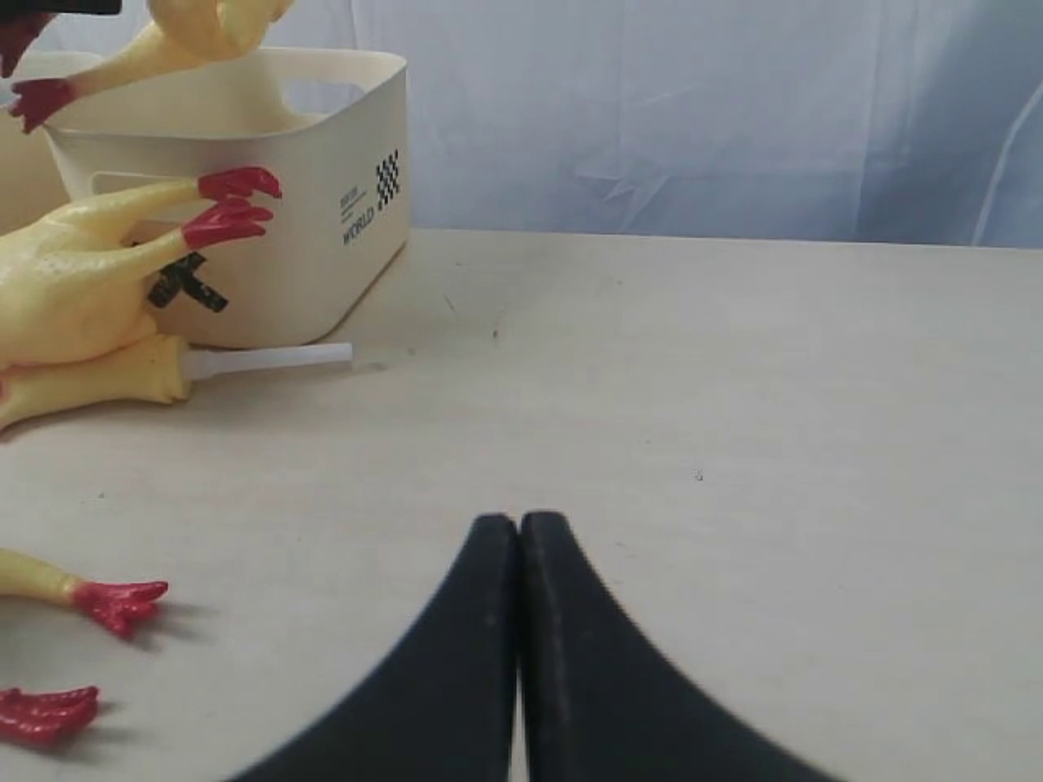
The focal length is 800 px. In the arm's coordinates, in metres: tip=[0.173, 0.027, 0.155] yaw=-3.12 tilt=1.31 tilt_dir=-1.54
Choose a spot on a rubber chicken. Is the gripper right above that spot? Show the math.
Rubber chicken: at (38, 720)
Spot straight below the gripper: below the image
Offset right in the image ≈ -0.171 m
Offset up in the image ≈ 0.083 m
Image right, in the arm's axes = (cos(yaw), sin(yaw)) = (cos(-3.12), sin(-3.12)) = (-1.000, -0.022)
Image up, in the arm's axes = (-sin(yaw), cos(yaw)) = (0.022, -1.000)
Move = offset right × image right + offset up × image up = -0.171 × (-1.000, -0.022) + 0.083 × (0.022, -1.000) = (0.173, -0.079) m
Goal = tip + move = (0.173, 0.027) + (0.173, -0.079) = (0.346, -0.052) m
Distance to move = √(0.173² + (-0.079)²) = 0.190 m
Lined up (within 0.02 m)? 0.190 ≥ 0.02, so no
